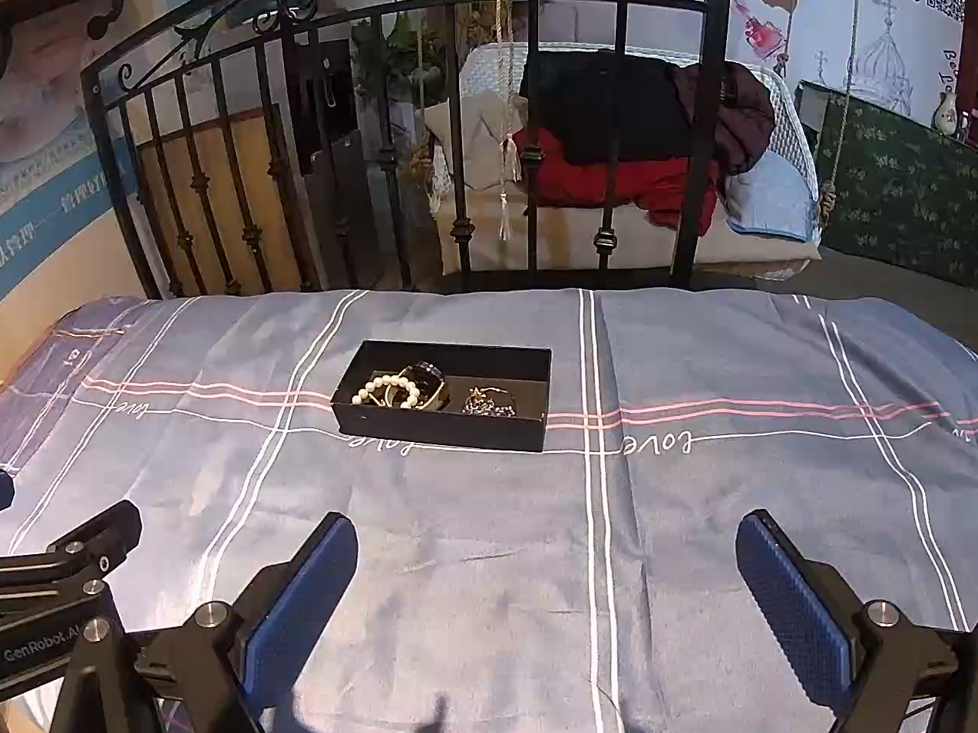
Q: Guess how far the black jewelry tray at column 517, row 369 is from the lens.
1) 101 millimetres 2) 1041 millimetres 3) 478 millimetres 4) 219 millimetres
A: 3) 478 millimetres
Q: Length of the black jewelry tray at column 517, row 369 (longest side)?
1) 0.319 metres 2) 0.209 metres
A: 2) 0.209 metres
